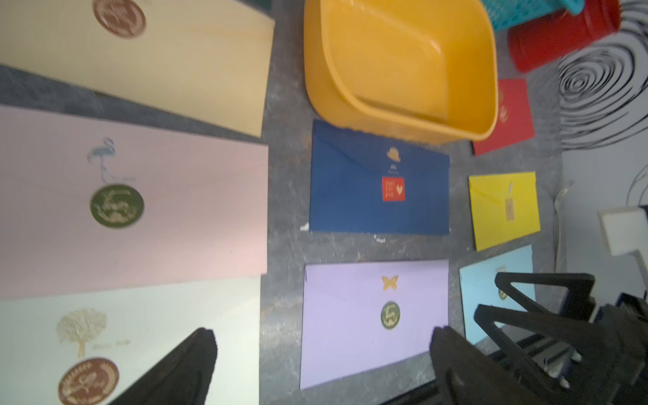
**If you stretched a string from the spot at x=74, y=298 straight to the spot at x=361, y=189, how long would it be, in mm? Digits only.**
249

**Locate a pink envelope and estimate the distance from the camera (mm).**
x=192, y=210, 186 mm

